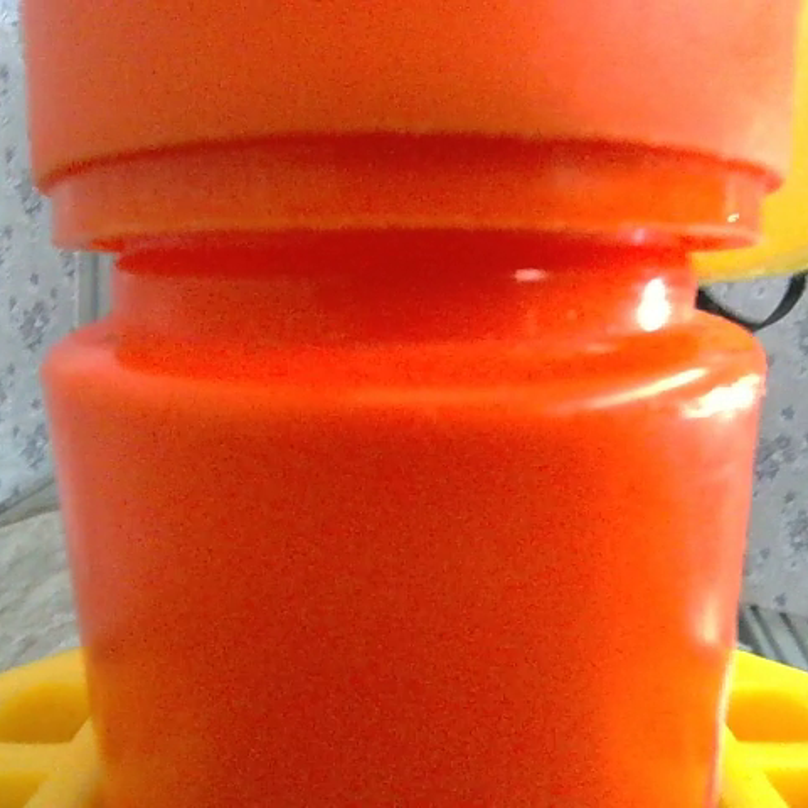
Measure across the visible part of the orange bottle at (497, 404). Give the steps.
True span ~ 5.4 cm
Edges: (47, 404), (756, 404)
Apparent span = 756 - 47 = 709 px
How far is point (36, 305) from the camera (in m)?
0.641
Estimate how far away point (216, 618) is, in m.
0.047
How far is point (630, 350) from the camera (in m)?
0.048
